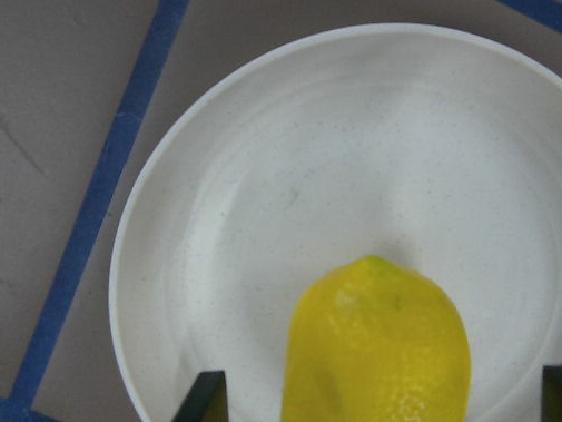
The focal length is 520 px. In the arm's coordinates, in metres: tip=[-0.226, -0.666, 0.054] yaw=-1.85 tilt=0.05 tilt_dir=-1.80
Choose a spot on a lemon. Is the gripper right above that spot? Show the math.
Lemon: pixel (376, 372)
Spot straight below the gripper: (380, 380)
Error right in the picture ≈ -0.002 m
Error up in the picture ≈ 0.008 m
Picture right, in the arm's axes = (cos(yaw), sin(yaw)) = (cos(-1.85), sin(-1.85)) = (-0.276, -0.961)
Picture up, in the arm's axes = (-sin(yaw), cos(yaw)) = (0.961, -0.276)
Move = error right × picture right + error up × picture up = -0.002 × (-0.276, -0.961) + 0.008 × (0.961, -0.276) = (0.008, 0.000) m
Goal = tip + move = (-0.226, -0.666) + (0.008, 0.000) = (-0.218, -0.666) m
Length of the move = √(0.008² + 0.000²) = 0.008 m
Lined up (within 0.02 m)? 0.008 < 0.02, so yes
